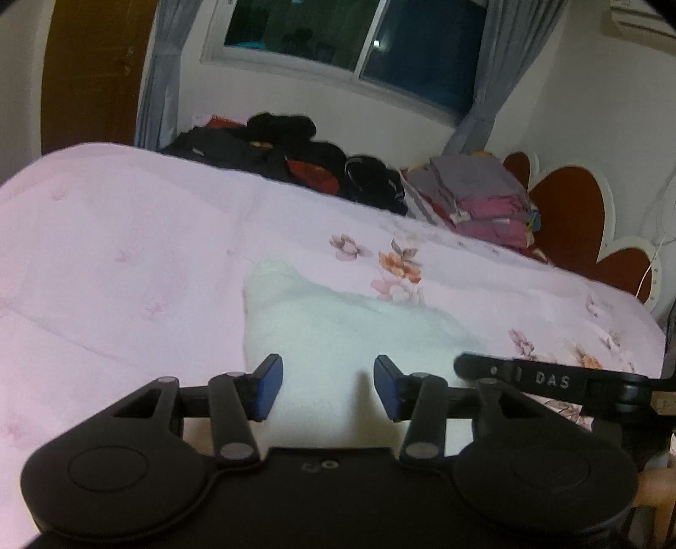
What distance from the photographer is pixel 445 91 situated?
5.161 feet

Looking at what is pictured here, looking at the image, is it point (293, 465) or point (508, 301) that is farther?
point (508, 301)

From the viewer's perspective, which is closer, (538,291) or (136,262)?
(136,262)

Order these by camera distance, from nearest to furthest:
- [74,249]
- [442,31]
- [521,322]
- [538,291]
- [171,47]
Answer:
1. [74,249]
2. [521,322]
3. [538,291]
4. [171,47]
5. [442,31]

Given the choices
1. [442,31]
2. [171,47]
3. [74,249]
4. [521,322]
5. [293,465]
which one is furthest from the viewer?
[442,31]

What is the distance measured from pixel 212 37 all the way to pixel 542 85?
6.917 feet

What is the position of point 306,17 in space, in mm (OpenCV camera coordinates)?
(-136, -1464, 1242)

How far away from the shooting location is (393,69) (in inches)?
58.50

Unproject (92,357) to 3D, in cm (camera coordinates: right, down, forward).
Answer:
(-16.4, 5.0, 16.5)

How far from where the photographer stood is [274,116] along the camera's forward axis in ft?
4.010

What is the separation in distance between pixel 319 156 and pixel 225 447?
4.005ft

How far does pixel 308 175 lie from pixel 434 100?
1.186 meters

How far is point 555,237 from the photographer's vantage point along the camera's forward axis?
134.3 cm

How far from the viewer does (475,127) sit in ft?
5.320

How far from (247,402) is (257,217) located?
28.9 centimetres

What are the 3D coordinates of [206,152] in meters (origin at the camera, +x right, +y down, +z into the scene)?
(-0.377, -0.399, 0.834)

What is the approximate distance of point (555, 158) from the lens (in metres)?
1.374

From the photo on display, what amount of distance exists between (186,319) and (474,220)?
1.375 m

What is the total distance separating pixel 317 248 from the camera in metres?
0.349

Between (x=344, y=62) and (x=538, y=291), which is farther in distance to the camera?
(x=344, y=62)

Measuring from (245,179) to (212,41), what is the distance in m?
1.505

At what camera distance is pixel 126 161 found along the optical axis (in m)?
0.364

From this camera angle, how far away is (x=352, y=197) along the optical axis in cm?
109.3
